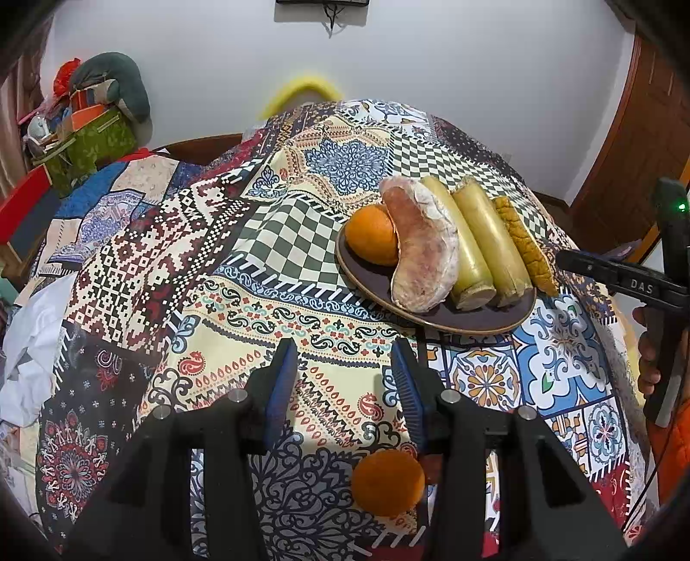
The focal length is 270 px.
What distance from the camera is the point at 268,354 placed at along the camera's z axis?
15.0cm

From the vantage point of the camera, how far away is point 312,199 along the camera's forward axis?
0.260m

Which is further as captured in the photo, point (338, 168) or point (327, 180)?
point (338, 168)

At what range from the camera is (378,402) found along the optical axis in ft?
0.472

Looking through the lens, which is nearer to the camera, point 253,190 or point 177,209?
point 177,209

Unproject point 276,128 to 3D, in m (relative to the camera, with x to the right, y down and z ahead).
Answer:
(-0.137, -0.297, 0.453)

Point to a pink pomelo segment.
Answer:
(425, 255)

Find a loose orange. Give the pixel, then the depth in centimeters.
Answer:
[388, 483], 9.2 centimeters

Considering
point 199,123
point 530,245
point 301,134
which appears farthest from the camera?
point 199,123

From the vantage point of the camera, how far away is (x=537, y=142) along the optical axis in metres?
1.248

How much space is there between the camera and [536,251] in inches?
7.15

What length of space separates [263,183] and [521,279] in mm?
282

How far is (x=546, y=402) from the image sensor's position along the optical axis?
143 millimetres

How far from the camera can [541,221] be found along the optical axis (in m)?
0.330

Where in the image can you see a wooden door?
(638, 143)

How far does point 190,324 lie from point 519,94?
176.8 cm

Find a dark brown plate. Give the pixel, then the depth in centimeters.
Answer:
[475, 330], 15.6 centimeters

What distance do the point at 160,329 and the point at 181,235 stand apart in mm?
94

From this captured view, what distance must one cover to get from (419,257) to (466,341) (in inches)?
2.96

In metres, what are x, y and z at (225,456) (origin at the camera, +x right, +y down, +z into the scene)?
(-0.030, 0.045, 0.050)

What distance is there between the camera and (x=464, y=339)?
18.3 cm
